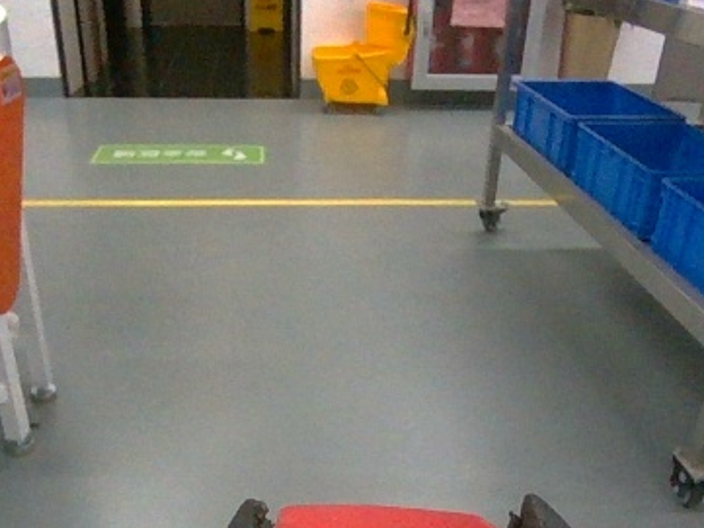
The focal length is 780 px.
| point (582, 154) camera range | 2.20 metres |
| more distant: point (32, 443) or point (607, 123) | Point (607, 123) |
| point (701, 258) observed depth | 1.65 metres |
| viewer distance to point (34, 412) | 1.80 metres |
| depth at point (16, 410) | 1.63 metres |
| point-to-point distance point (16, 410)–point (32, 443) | 0.11 metres |
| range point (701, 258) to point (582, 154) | 0.63 metres |
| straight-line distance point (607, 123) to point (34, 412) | 1.70 metres |
